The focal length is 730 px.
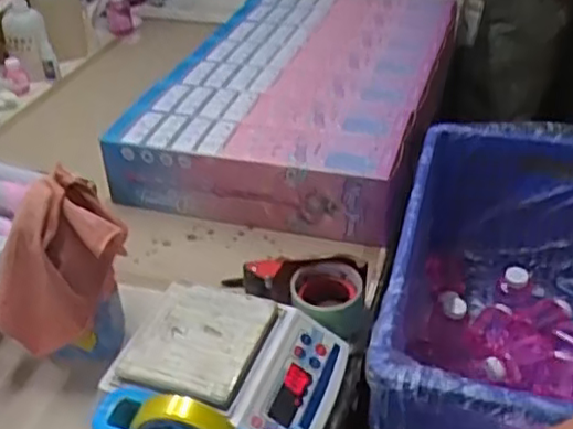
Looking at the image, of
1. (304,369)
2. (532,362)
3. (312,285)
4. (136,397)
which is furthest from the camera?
(532,362)

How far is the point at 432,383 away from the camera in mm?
682

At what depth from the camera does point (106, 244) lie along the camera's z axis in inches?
29.12

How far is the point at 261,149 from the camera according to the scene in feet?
3.330

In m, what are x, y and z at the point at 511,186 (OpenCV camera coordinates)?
(0.338, -0.041, 1.095)

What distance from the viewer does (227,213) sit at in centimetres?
105.6

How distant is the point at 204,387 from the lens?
0.711m

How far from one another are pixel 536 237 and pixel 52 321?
29.16 inches

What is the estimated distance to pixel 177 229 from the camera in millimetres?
1042

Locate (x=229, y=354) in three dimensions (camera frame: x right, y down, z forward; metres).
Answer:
(-0.059, 0.143, 0.739)

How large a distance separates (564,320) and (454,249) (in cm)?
19.9

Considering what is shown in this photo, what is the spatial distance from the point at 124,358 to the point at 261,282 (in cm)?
18.7

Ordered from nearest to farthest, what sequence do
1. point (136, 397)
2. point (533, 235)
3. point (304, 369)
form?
point (136, 397) → point (304, 369) → point (533, 235)

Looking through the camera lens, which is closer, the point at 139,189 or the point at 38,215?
the point at 38,215

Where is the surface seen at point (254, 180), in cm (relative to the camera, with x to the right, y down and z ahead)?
(-4.4, -4.7, 99.6)

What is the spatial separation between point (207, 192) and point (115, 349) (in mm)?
293

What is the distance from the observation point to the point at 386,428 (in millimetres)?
686

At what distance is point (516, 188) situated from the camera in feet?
3.582

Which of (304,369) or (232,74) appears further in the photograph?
(232,74)

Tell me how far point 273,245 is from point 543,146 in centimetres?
41.5

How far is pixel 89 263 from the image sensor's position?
0.745 m

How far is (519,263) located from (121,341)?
0.653 meters

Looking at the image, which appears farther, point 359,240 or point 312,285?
point 359,240
